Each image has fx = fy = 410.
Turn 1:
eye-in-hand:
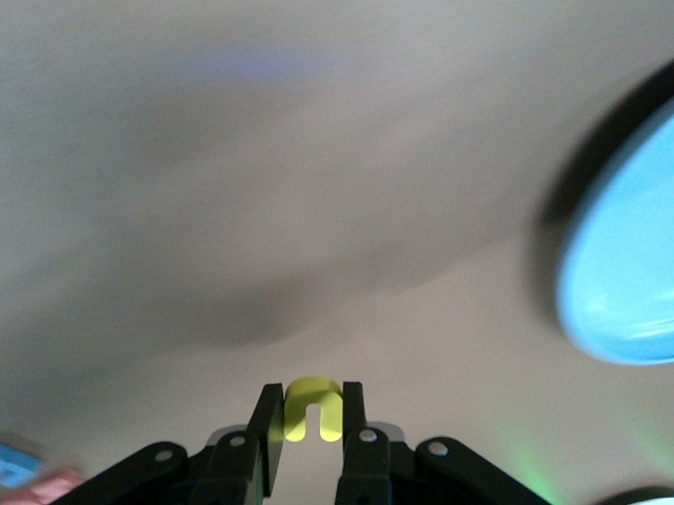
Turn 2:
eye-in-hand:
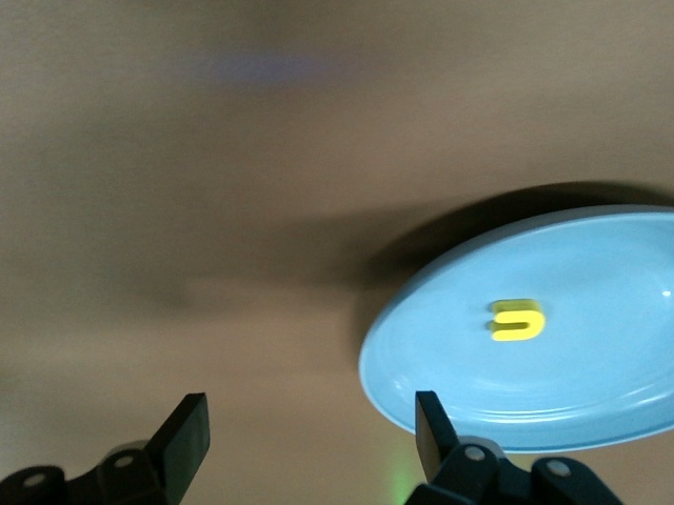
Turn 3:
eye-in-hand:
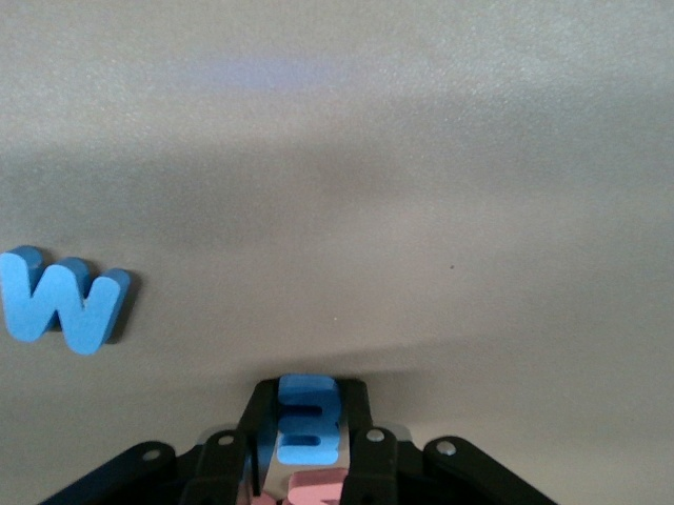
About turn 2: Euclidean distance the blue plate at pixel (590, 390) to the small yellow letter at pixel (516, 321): 93 millimeters
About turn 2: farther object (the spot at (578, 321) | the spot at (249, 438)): the spot at (249, 438)
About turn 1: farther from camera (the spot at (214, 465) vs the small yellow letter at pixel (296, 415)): the small yellow letter at pixel (296, 415)
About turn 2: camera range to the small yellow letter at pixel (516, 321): 197 millimeters
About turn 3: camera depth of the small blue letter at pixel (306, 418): 147 millimeters
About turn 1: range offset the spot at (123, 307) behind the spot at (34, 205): 35 millimeters
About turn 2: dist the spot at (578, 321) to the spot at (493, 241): 96 millimeters
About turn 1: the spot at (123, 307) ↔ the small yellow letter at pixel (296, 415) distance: 109 millimeters
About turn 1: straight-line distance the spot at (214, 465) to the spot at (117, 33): 141 millimeters
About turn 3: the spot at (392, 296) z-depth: 146 millimeters
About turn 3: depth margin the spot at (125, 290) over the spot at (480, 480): 44 millimeters
